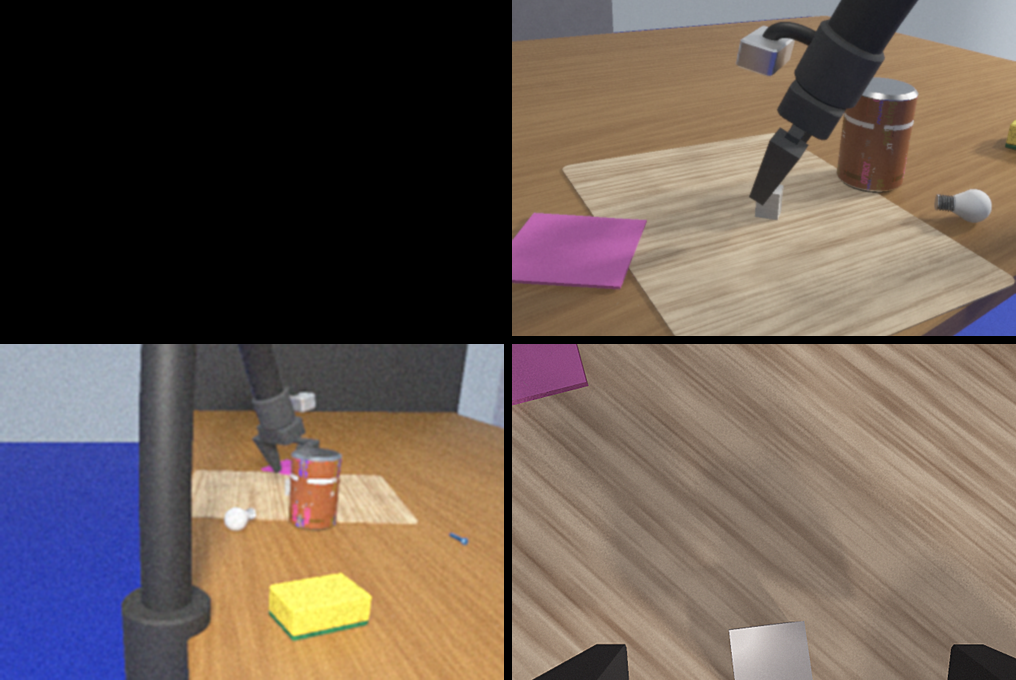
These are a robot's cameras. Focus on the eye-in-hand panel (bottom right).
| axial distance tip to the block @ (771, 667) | 0.3 inches. |
